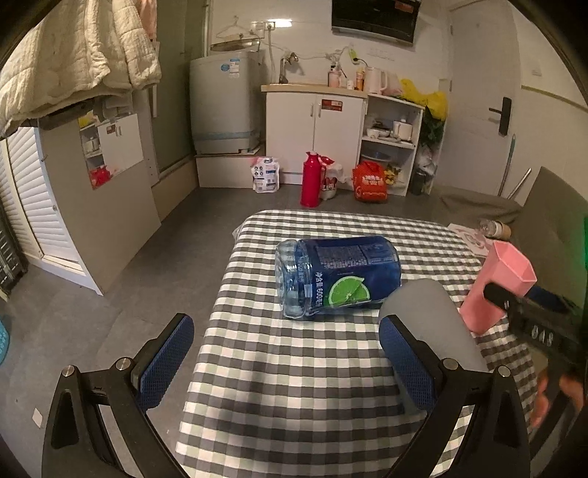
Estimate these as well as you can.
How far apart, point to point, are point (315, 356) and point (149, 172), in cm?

138.3

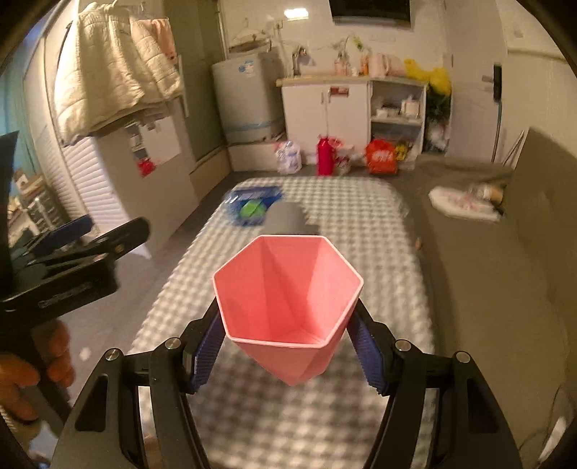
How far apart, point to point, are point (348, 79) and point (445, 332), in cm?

175.0

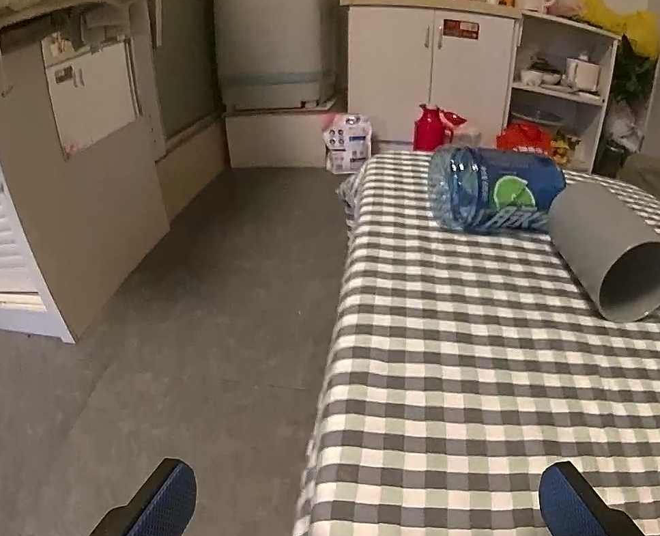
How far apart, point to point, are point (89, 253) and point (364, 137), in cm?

118.1

